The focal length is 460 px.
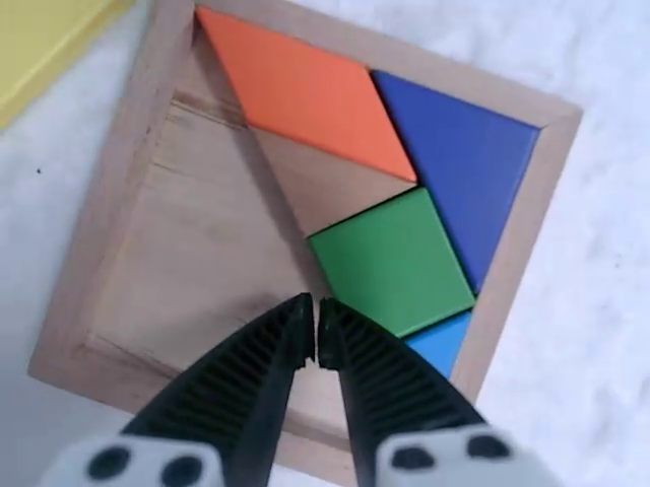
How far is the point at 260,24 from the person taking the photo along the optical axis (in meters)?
0.125

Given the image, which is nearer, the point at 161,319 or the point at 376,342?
the point at 376,342

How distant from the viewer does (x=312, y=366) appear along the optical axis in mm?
135

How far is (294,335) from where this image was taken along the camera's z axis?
11.4 centimetres

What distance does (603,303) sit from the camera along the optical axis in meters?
0.136

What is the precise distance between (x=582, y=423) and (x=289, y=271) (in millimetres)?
98

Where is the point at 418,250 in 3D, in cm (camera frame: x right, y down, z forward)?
(2.7, 0.4, 12.6)

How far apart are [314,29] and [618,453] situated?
0.497 ft

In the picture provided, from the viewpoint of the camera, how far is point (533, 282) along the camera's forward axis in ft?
0.444

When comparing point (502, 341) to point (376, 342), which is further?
point (502, 341)

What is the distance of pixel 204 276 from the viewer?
13.4cm

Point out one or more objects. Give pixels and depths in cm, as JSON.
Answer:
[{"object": "square wooden tray", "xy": [123, 194], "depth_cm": 13.1}, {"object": "orange parallelogram", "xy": [300, 85], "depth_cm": 12.5}, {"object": "green square", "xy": [391, 259], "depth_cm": 12.6}, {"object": "dark blue triangle", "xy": [462, 163], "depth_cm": 12.5}]

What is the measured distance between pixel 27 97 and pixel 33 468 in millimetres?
110

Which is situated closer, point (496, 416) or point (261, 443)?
point (261, 443)

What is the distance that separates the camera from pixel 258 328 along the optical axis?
11.2 centimetres

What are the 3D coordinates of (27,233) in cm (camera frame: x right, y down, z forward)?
(-8.5, -0.1, 13.6)

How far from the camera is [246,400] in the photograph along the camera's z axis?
3.51 inches
